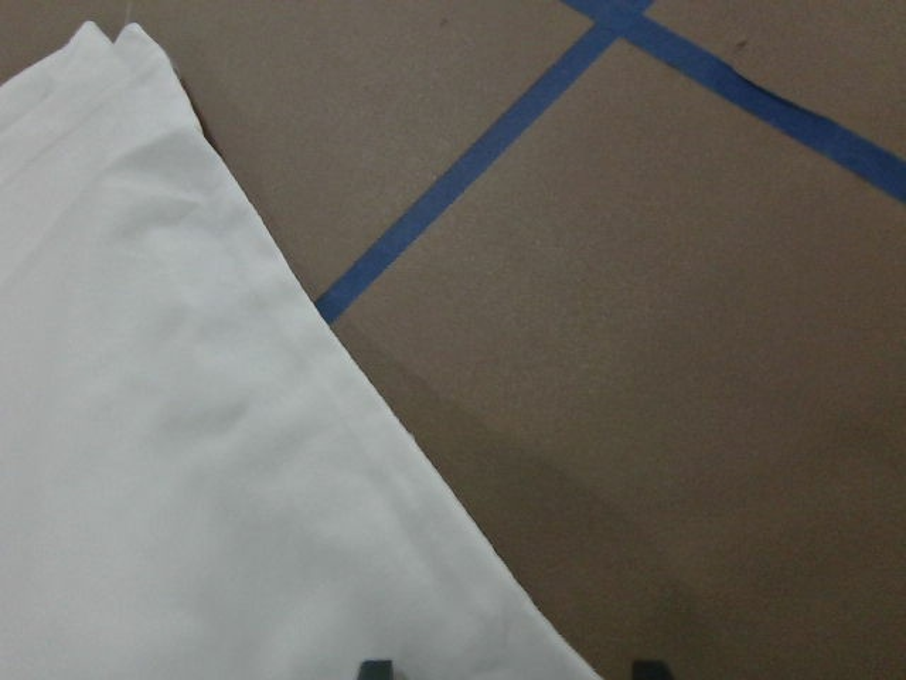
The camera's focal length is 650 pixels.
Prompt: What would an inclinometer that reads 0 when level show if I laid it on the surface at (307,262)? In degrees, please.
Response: 0°.

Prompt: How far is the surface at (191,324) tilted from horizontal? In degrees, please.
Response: 8°.

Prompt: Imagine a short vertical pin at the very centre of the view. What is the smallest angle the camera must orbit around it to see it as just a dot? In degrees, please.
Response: 26°.

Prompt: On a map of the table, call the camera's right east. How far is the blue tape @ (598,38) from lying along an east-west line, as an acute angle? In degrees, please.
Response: 42°.

